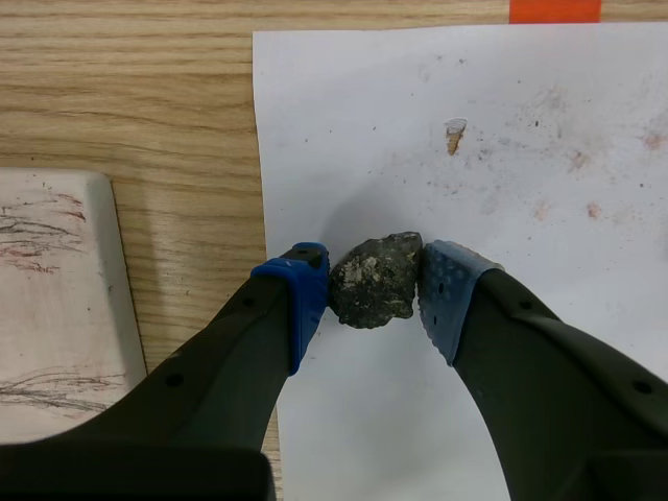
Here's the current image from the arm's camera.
I'd like the distance from the camera to the white paper.
around 0.103 meters
How much jaw opening does the dark grey-brown mineral require?
around 0.027 meters
